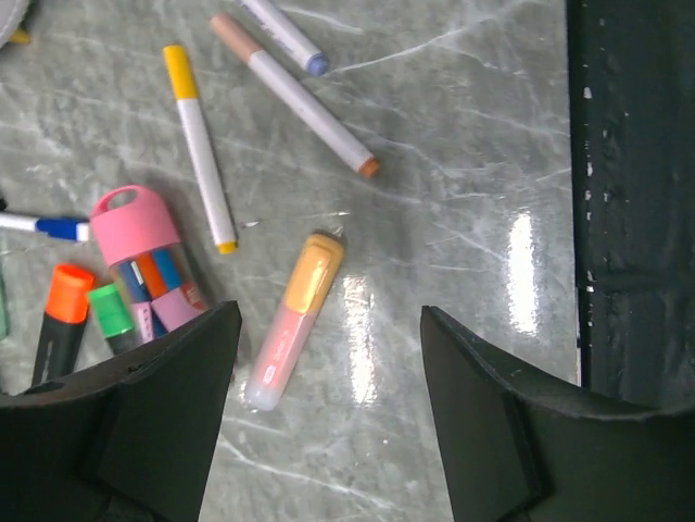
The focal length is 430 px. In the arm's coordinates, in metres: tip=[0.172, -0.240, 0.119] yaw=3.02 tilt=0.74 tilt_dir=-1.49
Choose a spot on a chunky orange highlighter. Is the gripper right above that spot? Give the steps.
Chunky orange highlighter: at (315, 272)
Where the gripper would land: (371, 265)
Offset right in the picture ≈ -0.029 m
Offset up in the picture ≈ -0.003 m
Picture right, in the arm's axes = (cos(yaw), sin(yaw)) = (cos(3.02), sin(3.02)) = (-0.993, 0.121)
Picture up, in the arm's axes = (-sin(yaw), cos(yaw)) = (-0.121, -0.993)
Move = offset right × picture right + offset up × picture up = -0.029 × (-0.993, 0.121) + (-0.003) × (-0.121, -0.993) = (0.029, -0.001) m
Goal = tip + move = (0.172, -0.240) + (0.029, -0.001) = (0.201, -0.241) m
Length of the move = √(0.029² + (-0.001)²) = 0.029 m
Lined up (within 0.02 m)? 0.029 ≥ 0.02, so no
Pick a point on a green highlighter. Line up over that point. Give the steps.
Green highlighter: at (114, 320)
Where the gripper would land: (371, 265)
Offset right in the picture ≈ -0.162 m
Offset up in the picture ≈ -0.039 m
Picture right, in the arm's axes = (cos(yaw), sin(yaw)) = (cos(3.02), sin(3.02)) = (-0.993, 0.121)
Picture up, in the arm's axes = (-sin(yaw), cos(yaw)) = (-0.121, -0.993)
Move = offset right × picture right + offset up × picture up = -0.162 × (-0.993, 0.121) + (-0.039) × (-0.121, -0.993) = (0.166, 0.019) m
Goal = tip + move = (0.172, -0.240) + (0.166, 0.019) = (0.338, -0.221) m
Length of the move = √(0.166² + 0.019²) = 0.167 m
Already lined up (within 0.02 m)? 0.167 ≥ 0.02, so no
